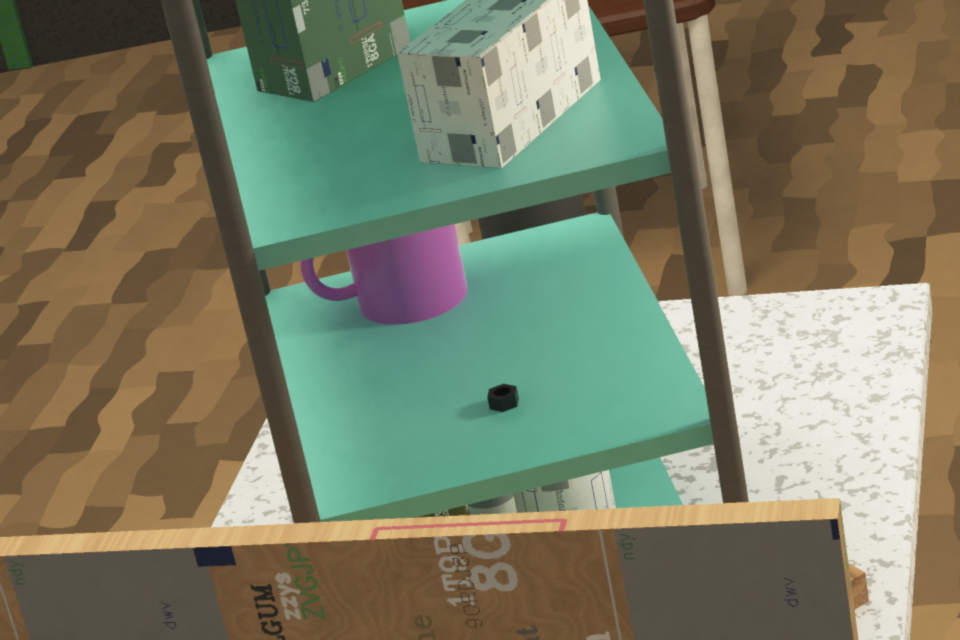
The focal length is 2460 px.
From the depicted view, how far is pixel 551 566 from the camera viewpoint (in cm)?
134.9

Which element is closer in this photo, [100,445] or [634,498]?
[634,498]

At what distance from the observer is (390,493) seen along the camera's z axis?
160.3 cm

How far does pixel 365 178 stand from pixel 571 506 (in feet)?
1.211

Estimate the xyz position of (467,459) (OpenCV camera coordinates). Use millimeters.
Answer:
(-8, 92, 1624)

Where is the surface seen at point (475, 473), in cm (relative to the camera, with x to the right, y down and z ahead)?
(-0.3, 10.0, 160.6)

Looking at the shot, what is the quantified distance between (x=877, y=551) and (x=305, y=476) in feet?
1.591

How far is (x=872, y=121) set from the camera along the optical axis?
4.005 metres

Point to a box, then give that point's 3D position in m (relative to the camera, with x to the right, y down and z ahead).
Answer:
(496, 77), at (0.010, -0.150, 1.522)

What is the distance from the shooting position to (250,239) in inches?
58.83

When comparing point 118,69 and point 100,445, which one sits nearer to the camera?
point 100,445

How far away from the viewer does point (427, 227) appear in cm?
151.3

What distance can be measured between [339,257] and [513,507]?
201.6 centimetres

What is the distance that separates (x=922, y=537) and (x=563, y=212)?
1107 mm

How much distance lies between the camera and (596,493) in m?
1.824

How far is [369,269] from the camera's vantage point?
70.85 inches

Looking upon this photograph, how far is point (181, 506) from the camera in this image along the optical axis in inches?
130.30
